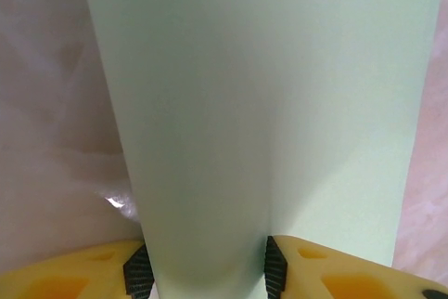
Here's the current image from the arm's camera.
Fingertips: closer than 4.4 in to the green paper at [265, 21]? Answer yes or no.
Yes
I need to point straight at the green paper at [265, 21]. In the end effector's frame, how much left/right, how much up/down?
0.5 in to the right, 2.2 in up
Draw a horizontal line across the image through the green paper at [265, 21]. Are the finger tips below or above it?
Below
